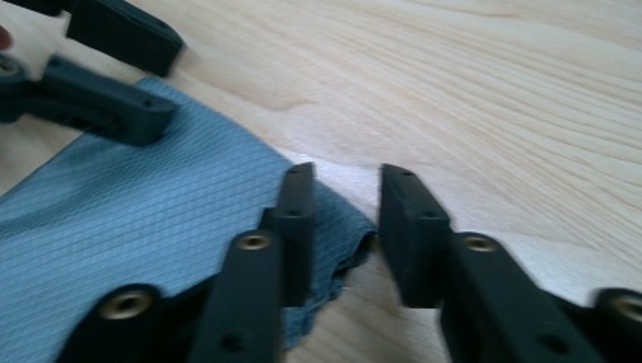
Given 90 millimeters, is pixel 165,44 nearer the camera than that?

nope

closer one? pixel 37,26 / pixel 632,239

pixel 632,239

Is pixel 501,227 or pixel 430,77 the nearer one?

pixel 501,227

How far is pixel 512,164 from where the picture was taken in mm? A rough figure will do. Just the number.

118

